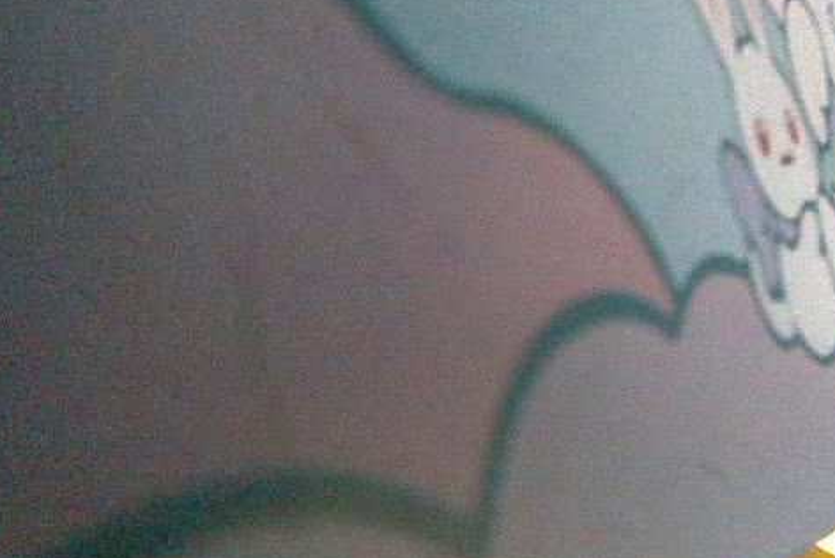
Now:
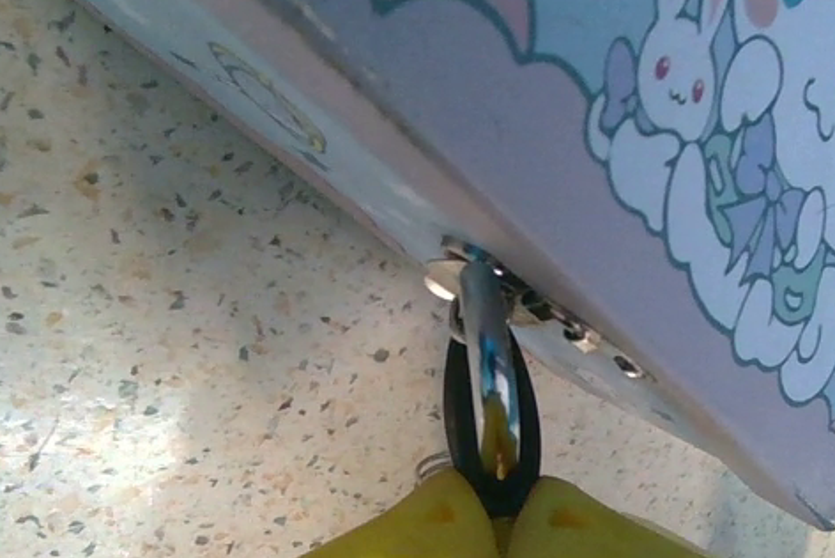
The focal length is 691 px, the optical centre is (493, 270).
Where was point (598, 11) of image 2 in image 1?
moved
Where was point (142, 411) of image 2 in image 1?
out of view
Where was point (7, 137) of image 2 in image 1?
out of view
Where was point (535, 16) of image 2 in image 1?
moved
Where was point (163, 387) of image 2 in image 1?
out of view
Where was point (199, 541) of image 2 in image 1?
out of view
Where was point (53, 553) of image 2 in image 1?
out of view
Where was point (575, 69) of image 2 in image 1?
moved
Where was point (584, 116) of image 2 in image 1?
moved
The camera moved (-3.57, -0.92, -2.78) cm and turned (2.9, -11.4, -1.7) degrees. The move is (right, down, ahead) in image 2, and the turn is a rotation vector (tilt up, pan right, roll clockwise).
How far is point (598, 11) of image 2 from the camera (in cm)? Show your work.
Same point in image 1: it moved, so can't triangulate
Depth ≈ 6.3 cm
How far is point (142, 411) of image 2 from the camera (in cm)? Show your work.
Same point in image 1: out of view, so can't triangulate
Depth ≈ 12.4 cm
